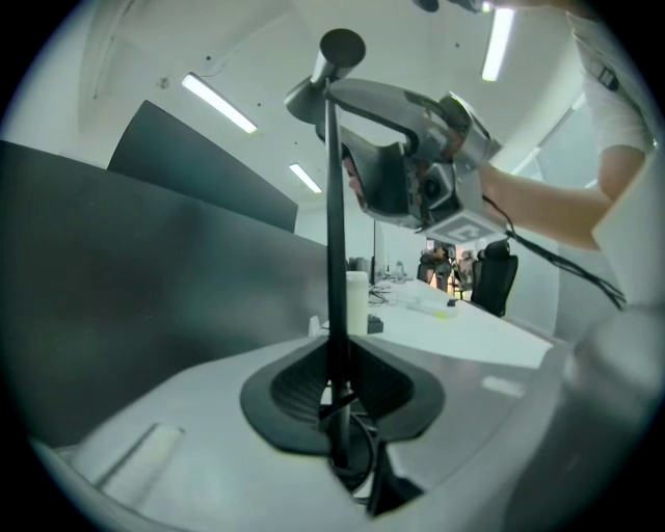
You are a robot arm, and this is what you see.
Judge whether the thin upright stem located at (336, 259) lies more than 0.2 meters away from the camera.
No

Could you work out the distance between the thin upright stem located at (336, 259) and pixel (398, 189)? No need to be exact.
0.1 meters

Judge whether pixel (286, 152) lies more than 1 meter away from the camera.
Yes

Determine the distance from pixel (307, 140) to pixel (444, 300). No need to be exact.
3.5 meters

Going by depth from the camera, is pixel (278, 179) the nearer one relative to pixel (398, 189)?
No

